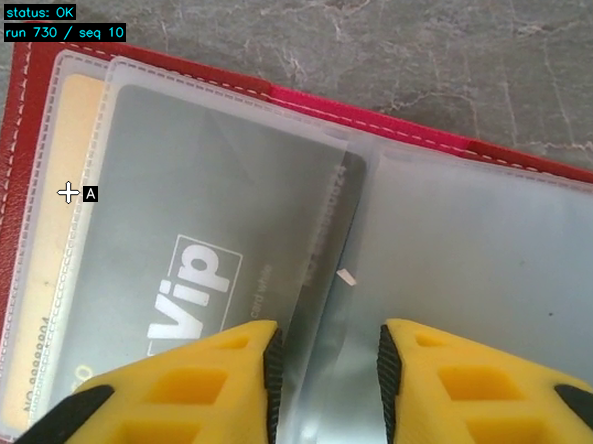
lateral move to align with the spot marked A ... 2.4 in to the left
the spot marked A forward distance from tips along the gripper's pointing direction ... 0.7 in
